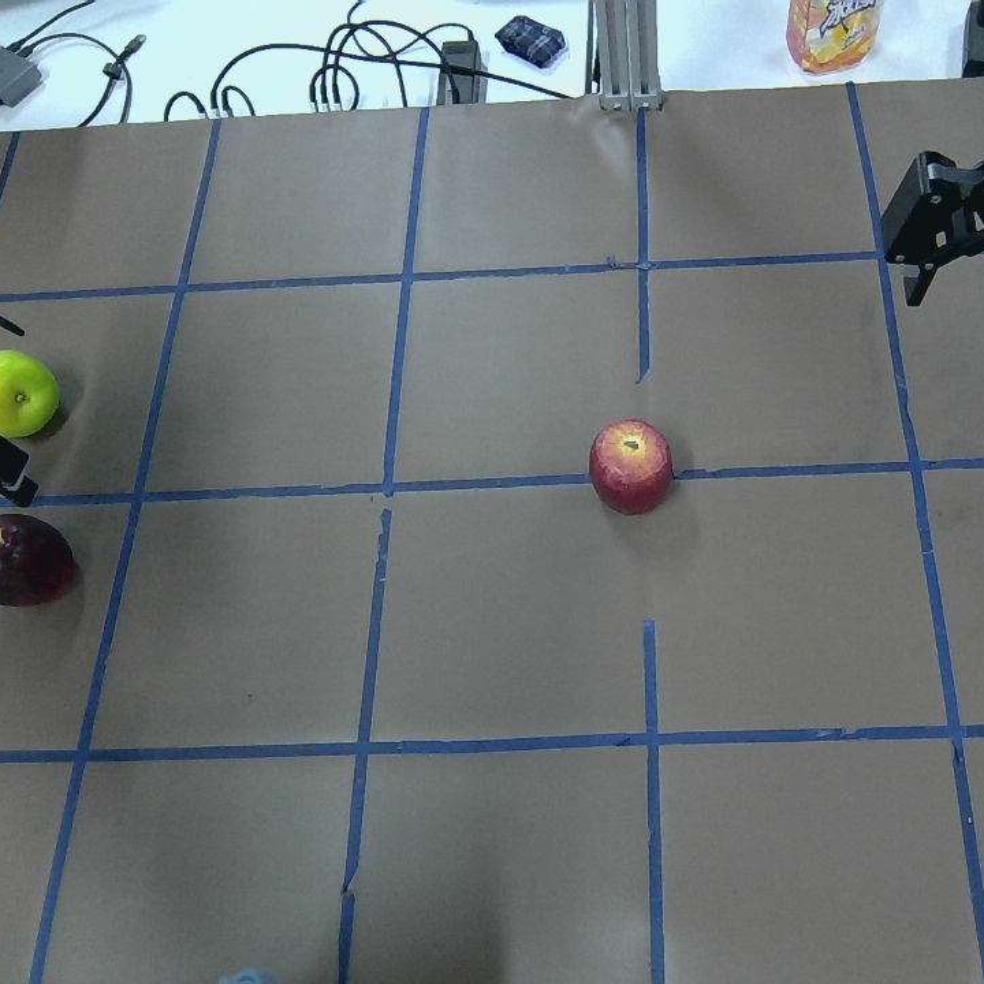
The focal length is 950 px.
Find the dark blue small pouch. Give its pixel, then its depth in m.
(533, 43), 1.203 m
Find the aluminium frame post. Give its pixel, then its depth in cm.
(622, 64), 100.8 cm
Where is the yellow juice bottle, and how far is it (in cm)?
(823, 37), 113.6 cm
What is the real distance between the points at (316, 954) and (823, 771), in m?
0.418
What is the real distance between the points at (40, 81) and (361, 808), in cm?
108.2
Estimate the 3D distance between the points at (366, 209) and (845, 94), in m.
0.542
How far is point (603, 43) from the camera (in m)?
0.984
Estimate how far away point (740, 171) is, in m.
1.031
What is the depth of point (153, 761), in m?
0.799
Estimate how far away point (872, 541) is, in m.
0.843
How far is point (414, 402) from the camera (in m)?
0.933
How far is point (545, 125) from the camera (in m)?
1.069
